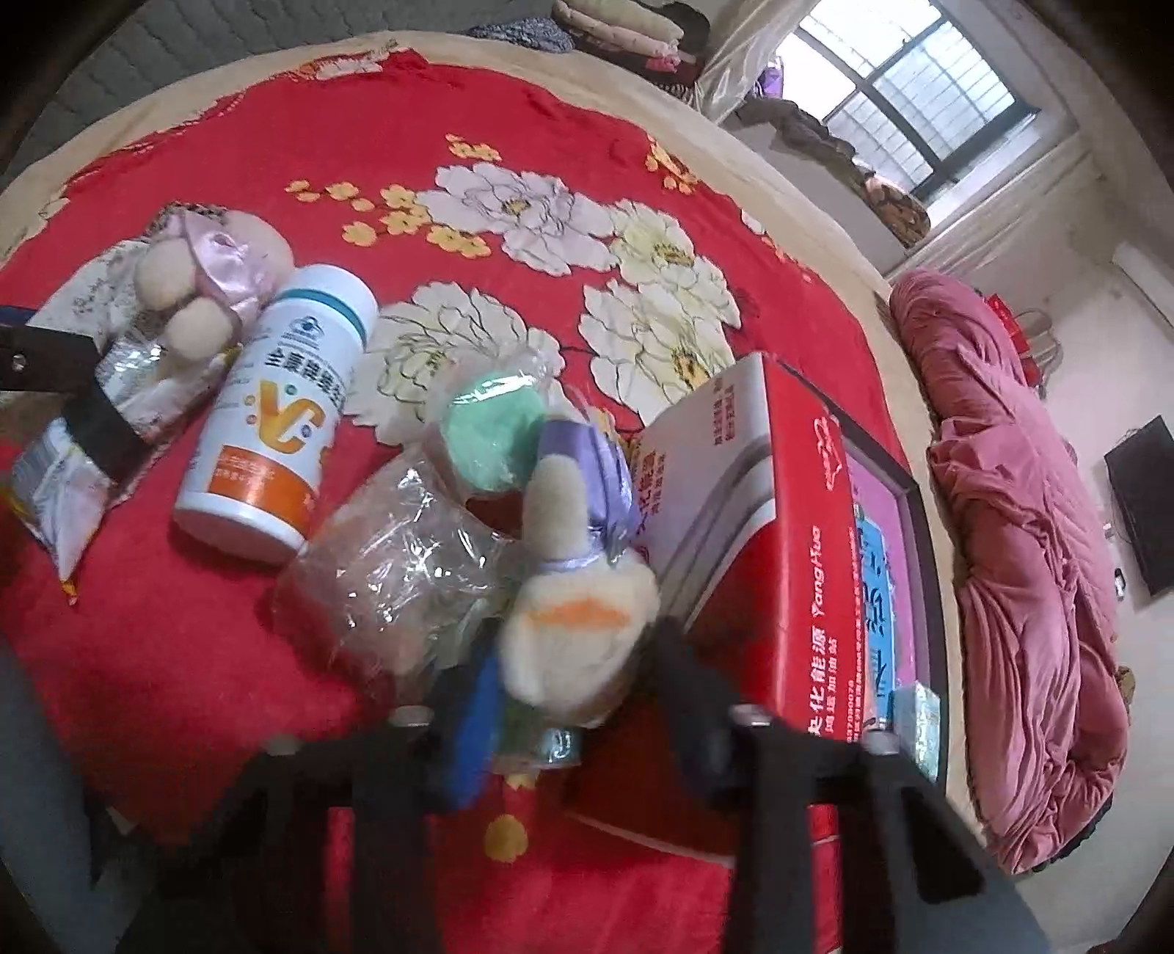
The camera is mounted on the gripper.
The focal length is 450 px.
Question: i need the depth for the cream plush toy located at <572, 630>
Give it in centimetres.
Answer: The cream plush toy located at <572, 630> lies at roughly 10.9 centimetres from the camera.

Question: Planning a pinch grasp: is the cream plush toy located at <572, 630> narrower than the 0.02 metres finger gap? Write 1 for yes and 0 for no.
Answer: 0

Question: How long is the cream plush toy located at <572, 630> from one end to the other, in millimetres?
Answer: The maximum extent of the cream plush toy located at <572, 630> is roughly 82 millimetres.

